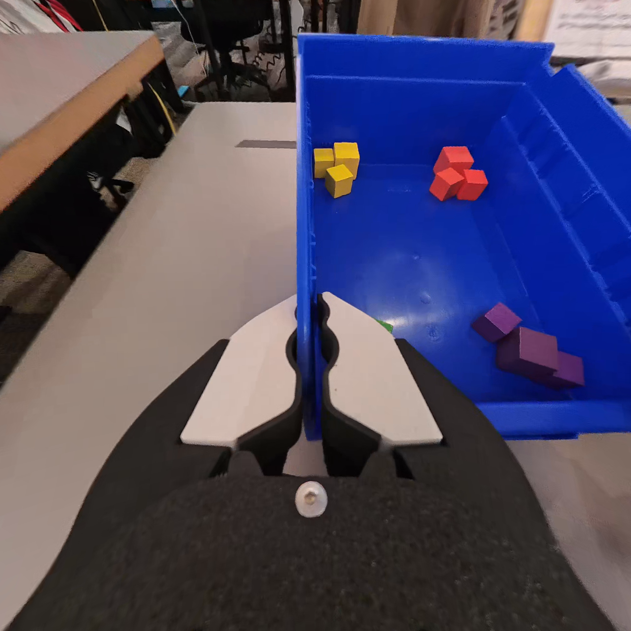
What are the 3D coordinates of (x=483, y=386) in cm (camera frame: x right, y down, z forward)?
(12.2, 5.2, 19.2)

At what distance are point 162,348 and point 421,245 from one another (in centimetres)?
26.5

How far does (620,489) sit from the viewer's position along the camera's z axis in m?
0.188

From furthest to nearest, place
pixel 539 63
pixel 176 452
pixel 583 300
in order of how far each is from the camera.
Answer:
pixel 539 63 → pixel 583 300 → pixel 176 452

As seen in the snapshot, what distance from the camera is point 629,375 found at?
0.528 ft

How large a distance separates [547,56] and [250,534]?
36.6cm

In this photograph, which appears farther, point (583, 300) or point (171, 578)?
point (583, 300)

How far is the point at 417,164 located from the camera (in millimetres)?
299

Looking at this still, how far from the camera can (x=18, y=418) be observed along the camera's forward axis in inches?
8.75

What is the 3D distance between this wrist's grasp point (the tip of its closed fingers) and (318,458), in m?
0.133

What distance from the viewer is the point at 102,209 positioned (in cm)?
51.9

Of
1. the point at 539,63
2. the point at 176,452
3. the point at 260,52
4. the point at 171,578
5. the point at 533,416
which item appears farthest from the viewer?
the point at 260,52

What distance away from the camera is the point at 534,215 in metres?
0.223

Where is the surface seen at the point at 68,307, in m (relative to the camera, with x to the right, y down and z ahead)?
(-0.263, -0.009, 0.282)

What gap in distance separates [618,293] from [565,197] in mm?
82

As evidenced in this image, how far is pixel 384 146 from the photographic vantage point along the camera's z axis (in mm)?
282

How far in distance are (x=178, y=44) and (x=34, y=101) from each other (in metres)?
4.105

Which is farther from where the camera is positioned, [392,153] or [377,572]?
[392,153]

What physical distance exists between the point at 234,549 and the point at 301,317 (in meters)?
0.072

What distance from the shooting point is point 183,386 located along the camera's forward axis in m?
0.076

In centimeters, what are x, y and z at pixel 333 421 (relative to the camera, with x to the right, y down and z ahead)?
(0.5, 2.8, 7.0)

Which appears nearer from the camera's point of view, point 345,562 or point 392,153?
point 345,562

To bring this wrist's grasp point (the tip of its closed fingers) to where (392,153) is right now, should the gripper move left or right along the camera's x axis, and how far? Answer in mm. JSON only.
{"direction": "right", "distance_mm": 85}

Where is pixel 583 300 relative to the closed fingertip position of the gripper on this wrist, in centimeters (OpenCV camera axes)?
(18.9, -0.1, 4.2)

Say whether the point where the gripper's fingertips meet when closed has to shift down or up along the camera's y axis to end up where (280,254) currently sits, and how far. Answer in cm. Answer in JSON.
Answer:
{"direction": "up", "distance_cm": 6.4}

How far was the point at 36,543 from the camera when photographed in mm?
179

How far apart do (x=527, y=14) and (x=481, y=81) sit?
0.097m
